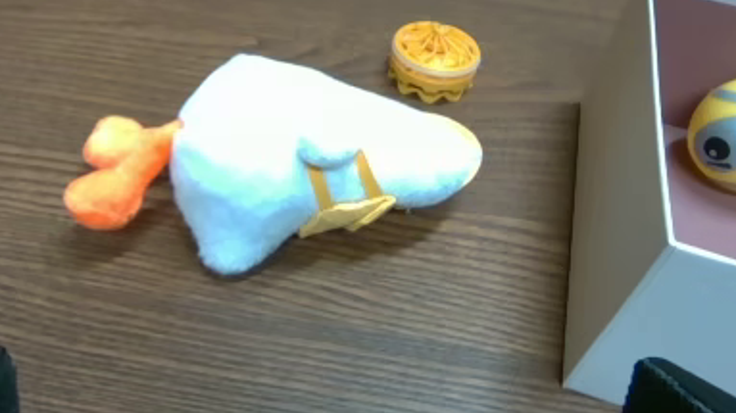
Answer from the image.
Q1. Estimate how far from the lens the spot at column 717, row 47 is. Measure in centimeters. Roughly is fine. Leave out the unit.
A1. 33

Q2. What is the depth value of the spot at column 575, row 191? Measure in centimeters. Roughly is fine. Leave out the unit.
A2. 32

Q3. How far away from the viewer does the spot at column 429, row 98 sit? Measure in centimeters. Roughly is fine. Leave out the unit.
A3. 36

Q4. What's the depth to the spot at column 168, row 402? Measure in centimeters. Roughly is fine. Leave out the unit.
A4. 23

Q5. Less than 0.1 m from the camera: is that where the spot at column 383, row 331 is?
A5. No.

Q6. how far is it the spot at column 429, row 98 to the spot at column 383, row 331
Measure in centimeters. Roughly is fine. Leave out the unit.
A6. 15

